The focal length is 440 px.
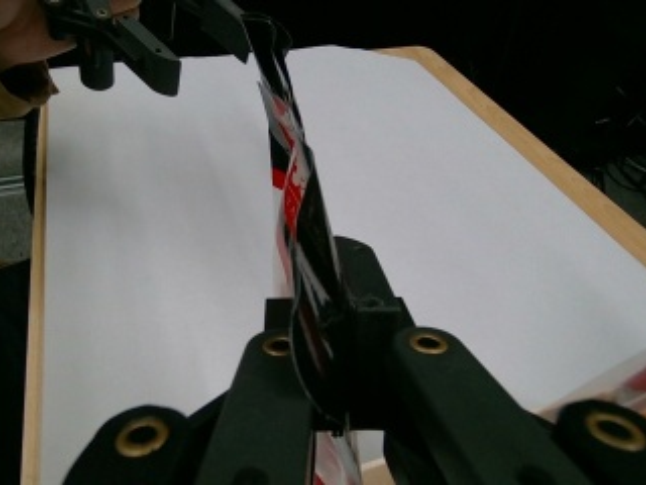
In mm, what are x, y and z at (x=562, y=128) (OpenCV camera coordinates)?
(857, -411, 1636)

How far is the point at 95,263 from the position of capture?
34.7 centimetres

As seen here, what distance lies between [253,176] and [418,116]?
0.241 meters

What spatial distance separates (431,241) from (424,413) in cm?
36.1

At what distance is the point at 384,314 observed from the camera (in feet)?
0.260

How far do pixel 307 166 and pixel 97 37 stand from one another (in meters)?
0.208

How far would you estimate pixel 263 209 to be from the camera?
412mm

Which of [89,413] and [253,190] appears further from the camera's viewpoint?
[253,190]

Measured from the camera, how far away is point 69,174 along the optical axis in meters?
0.412

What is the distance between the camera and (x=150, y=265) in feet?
1.153

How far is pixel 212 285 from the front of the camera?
34.6 centimetres

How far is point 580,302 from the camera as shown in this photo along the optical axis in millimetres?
384

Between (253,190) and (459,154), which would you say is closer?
(253,190)

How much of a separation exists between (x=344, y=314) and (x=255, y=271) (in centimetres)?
28.8

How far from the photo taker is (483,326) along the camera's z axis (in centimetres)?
35.5

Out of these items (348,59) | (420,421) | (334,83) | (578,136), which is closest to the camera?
(420,421)

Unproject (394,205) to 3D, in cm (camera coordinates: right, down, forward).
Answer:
(7.0, -3.7, 44.0)

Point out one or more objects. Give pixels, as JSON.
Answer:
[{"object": "packet", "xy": [293, 172]}]
